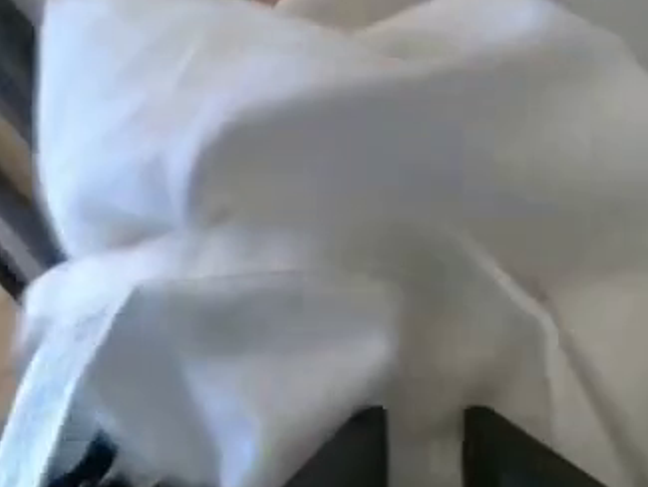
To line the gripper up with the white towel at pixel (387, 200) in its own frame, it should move 0.3 inches to the left and 1.5 inches up.
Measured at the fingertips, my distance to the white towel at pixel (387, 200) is 1.6 inches.
